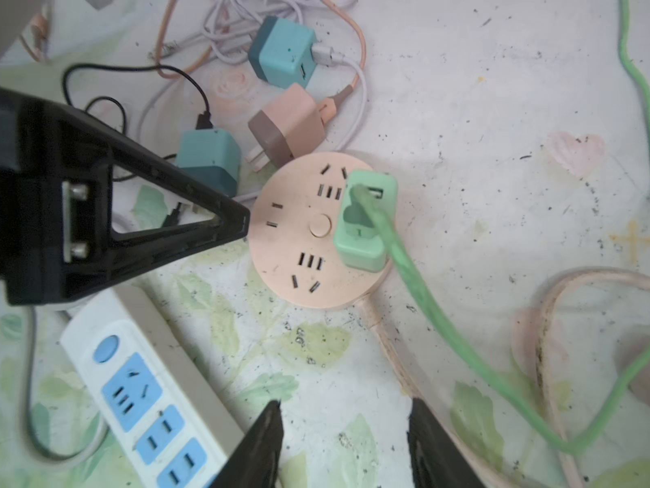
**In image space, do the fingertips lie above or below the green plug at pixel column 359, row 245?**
Below.

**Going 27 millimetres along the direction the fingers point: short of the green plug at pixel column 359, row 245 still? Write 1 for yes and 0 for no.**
1

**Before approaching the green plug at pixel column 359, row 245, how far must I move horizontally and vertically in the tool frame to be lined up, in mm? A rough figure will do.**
9 millimetres to the right; 30 millimetres up.

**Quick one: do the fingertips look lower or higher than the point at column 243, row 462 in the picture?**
Higher.

